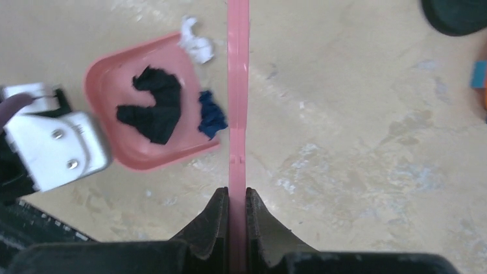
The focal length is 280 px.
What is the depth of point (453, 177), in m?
0.39
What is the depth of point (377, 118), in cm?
36.3
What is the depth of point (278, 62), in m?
0.34
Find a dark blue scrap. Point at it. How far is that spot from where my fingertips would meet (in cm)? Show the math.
Where the fingertips would meet: pixel (237, 209), depth ~ 14.8 cm
Dark blue scrap: pixel (212, 115), depth ~ 35.0 cm
Ahead = object depth - fingertip depth = 35.0 - 14.8 = 20.2 cm
Right of the fingertips ~ -3.3 cm
Down from the fingertips ~ -8.0 cm
Straight-line distance = sqrt(ahead**2 + right**2 + down**2) = sqrt(20.2**2 + (-3.3)**2 + (-8.0)**2) = 22.0 cm
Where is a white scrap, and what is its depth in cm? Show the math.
Pixel: (195, 44)
Edges: (181, 22), (207, 61)
Apparent size = sqrt((207 - 181)**2 + (61 - 22)**2) = 47 px
Physical size ~ 5.2 cm
Distance from the camera = focal length * physical size / apparent size = 280 * 5.2 / 47 = 31.0 cm
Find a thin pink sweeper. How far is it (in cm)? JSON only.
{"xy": [238, 78], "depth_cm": 12.7}
